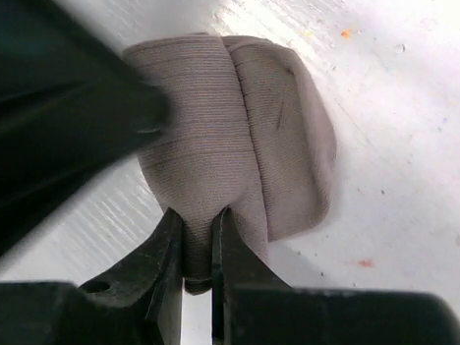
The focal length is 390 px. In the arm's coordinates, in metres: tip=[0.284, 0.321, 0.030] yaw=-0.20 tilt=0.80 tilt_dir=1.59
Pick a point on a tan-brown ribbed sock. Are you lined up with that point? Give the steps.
Tan-brown ribbed sock: pixel (248, 145)
Where the gripper would land if lowered straight down: (215, 205)
Gap right in the picture ~ 0.018 m
Gap up in the picture ~ 0.027 m
Picture right, in the arm's axes = (cos(yaw), sin(yaw)) = (cos(-0.20), sin(-0.20)) = (0.980, -0.199)
Picture up, in the arm's axes = (-sin(yaw), cos(yaw)) = (0.199, 0.980)
Move = gap right * picture right + gap up * picture up = 0.018 * (0.980, -0.199) + 0.027 * (0.199, 0.980) = (0.023, 0.023) m
Goal = tip + move = (0.284, 0.321) + (0.023, 0.023) = (0.307, 0.344) m
Length of the move = sqrt(0.023**2 + 0.023**2) = 0.033 m
Lined up (within 0.02 m)? 0.033 >= 0.02, so no
